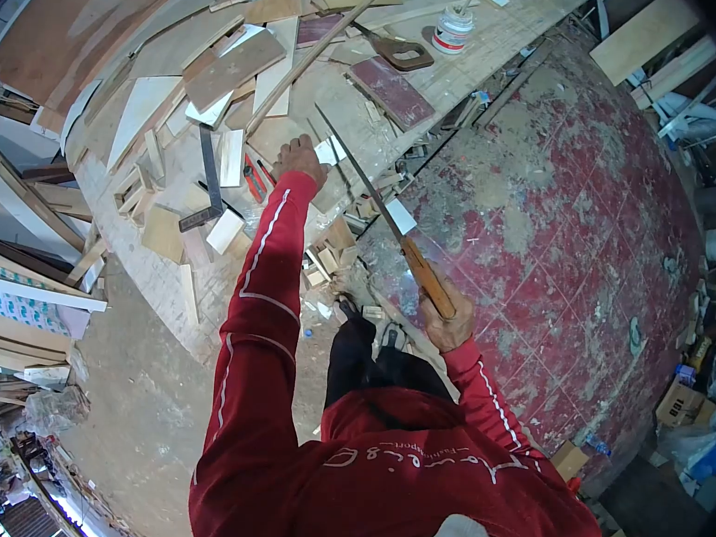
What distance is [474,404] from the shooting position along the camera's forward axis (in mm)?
363

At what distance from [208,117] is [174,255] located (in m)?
0.33

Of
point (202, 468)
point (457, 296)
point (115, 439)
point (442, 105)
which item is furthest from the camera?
point (115, 439)

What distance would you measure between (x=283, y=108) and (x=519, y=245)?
44.19 inches

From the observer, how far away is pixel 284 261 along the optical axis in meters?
0.36

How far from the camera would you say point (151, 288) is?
0.57m

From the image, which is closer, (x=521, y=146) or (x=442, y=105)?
(x=442, y=105)

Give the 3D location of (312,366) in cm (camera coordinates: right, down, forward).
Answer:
(-21.2, 47.0, 129.8)

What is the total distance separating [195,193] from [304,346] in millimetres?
929

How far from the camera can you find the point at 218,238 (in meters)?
0.53

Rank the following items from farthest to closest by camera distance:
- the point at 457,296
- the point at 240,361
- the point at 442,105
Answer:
the point at 442,105 → the point at 457,296 → the point at 240,361

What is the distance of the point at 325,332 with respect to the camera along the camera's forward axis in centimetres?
132.9

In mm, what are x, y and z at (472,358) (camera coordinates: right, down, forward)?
(166, 129, 376)

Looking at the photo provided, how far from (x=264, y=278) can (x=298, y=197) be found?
145 mm

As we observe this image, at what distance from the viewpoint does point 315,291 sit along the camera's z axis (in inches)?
50.65

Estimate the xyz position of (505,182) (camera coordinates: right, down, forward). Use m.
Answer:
(0.683, -0.397, 1.151)

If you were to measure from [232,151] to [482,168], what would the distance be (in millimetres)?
1043

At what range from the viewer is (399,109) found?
518mm

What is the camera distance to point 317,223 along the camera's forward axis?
563 mm

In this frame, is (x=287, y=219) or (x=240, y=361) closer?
(x=240, y=361)

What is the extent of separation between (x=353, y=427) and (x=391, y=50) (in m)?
0.80

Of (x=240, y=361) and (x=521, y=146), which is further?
(x=521, y=146)

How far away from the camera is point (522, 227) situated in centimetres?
115.6
